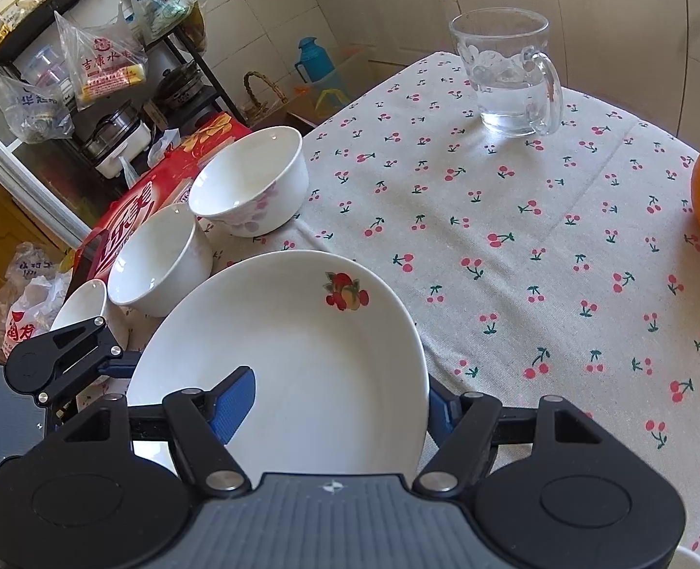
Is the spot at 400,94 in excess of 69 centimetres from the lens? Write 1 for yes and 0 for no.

0

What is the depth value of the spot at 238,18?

124.4 centimetres.

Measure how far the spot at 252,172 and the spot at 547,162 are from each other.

25.9 centimetres.

